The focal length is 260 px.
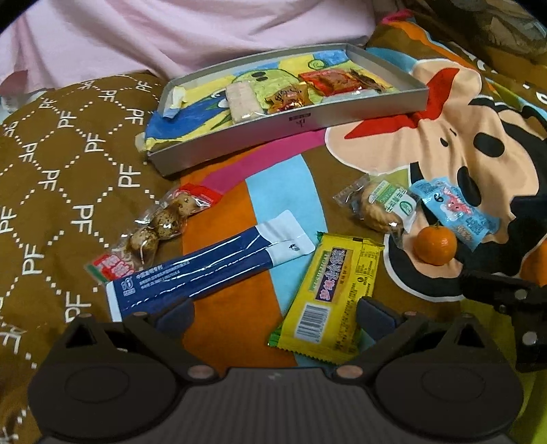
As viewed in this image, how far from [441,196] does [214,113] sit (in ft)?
1.014

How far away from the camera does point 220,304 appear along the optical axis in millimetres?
181

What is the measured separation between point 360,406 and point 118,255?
0.771ft

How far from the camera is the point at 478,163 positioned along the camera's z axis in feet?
0.668

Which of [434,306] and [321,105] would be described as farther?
[321,105]

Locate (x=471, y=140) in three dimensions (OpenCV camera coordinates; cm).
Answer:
(23.3, -11.5, 22.0)

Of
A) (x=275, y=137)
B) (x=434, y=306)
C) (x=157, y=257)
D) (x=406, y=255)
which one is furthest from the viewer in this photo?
(x=275, y=137)

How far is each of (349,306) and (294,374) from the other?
0.105 metres

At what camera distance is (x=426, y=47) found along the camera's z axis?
291mm

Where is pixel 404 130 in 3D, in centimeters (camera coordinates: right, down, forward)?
(15.5, -12.9, 25.8)

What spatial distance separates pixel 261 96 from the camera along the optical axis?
330 mm

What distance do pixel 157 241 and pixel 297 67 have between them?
1.248 ft

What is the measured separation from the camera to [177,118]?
33.2 cm

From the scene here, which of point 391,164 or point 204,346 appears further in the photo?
point 391,164

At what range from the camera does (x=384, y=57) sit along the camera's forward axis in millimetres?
363

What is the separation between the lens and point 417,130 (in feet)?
0.859

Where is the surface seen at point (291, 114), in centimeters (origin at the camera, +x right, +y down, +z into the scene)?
(1.6, -12.6, 23.9)

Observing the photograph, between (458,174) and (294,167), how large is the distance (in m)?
0.188

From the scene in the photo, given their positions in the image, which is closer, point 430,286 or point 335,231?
point 430,286

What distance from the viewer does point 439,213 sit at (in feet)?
0.648

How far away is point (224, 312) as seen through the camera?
0.176 metres

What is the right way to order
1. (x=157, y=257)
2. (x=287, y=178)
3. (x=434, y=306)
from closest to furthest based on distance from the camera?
(x=434, y=306)
(x=157, y=257)
(x=287, y=178)

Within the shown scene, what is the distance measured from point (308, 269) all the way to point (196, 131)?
242mm
